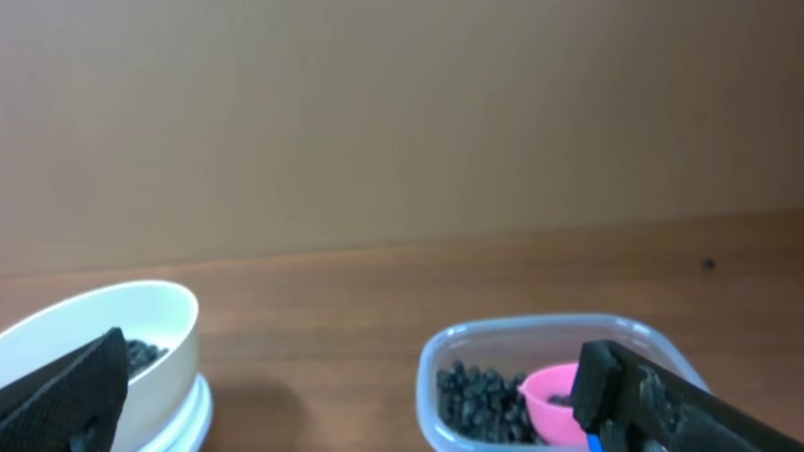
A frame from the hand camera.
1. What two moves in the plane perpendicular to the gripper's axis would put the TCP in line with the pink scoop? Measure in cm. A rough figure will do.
13 cm to the right and 19 cm down
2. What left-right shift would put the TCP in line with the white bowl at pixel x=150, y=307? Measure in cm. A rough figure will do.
19 cm to the left
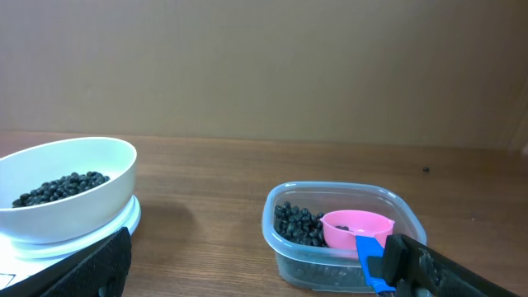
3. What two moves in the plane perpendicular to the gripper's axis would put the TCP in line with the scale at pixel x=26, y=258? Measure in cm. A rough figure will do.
25 cm to the left and 15 cm down
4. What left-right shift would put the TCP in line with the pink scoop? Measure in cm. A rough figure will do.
13 cm to the right
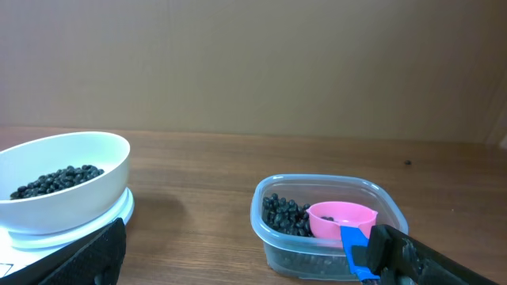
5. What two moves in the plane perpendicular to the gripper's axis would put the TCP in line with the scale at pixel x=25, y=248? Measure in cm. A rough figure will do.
25 cm to the left and 15 cm down
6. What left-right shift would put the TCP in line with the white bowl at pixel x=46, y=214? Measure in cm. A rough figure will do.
21 cm to the left
